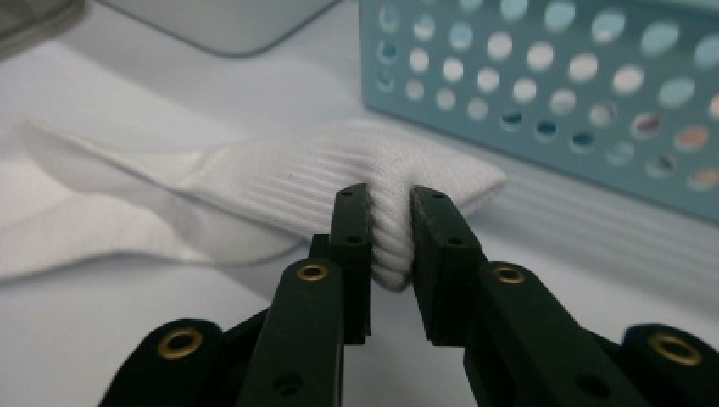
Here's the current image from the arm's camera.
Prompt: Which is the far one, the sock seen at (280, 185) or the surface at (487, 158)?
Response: surface at (487, 158)

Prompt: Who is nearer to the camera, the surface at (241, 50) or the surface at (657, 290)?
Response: surface at (657, 290)

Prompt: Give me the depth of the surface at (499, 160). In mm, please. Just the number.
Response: 175

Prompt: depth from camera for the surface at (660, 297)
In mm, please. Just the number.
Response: 136

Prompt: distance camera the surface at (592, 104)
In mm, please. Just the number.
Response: 137

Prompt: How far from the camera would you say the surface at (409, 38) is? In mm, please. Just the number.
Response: 149

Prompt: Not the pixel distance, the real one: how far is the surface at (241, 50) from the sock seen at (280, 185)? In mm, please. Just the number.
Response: 131

